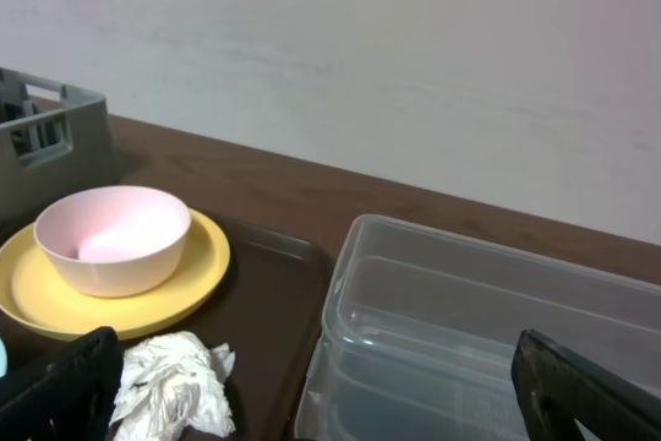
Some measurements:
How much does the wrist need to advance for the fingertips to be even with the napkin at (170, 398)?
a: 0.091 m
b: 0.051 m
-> a
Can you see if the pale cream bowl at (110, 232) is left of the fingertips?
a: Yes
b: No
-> a
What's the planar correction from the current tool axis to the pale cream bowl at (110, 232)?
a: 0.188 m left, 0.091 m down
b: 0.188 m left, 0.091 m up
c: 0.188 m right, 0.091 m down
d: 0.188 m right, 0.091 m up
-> a
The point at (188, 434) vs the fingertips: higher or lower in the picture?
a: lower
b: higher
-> a
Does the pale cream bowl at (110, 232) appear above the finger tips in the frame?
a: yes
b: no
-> a
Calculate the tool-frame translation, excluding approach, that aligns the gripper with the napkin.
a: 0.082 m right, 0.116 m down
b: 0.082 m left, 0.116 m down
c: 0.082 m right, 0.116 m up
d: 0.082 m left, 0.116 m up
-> b
